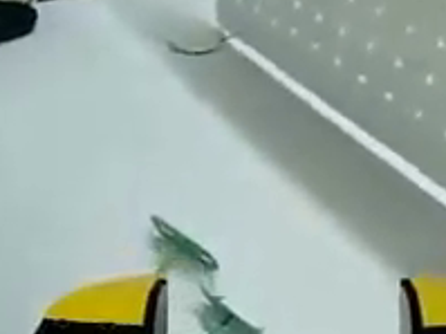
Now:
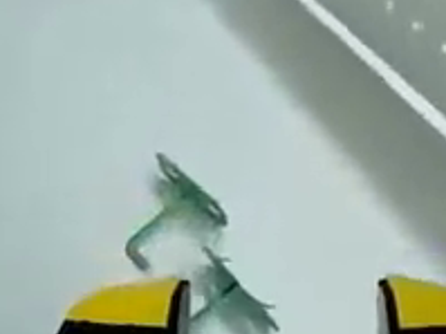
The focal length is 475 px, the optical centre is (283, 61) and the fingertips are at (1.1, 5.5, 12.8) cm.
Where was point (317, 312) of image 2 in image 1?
out of view
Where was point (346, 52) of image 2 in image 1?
[305, 108]
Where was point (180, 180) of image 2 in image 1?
[175, 237]
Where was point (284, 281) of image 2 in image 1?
[273, 307]
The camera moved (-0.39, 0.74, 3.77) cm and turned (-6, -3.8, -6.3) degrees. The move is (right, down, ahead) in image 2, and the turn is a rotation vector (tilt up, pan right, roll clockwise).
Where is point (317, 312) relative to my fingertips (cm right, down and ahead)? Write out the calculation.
Same point in image 1: out of view, so can't triangulate
Depth: about 17.6 cm
Right of the camera: about 1.4 cm
Down from the camera: about 10.4 cm
Offset = (right, down, depth) - fingertips = (1.4, 10.4, 17.6) - (1.1, 5.5, 12.8) = (0.3, 4.9, 4.8) cm
If I closed now, would that point be between the fingertips? no
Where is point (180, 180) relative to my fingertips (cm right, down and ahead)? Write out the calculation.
Same point in image 1: (175, 237)
Lens distortion: too large to triangulate
Depth: about 20.4 cm
Right of the camera: about -4.6 cm
Down from the camera: about 5.3 cm
Offset = (right, down, depth) - fingertips = (-4.6, 5.3, 20.4) - (1.1, 5.5, 12.8) = (-5.7, -0.2, 7.6) cm
If I closed now, would that point be between the fingertips? no
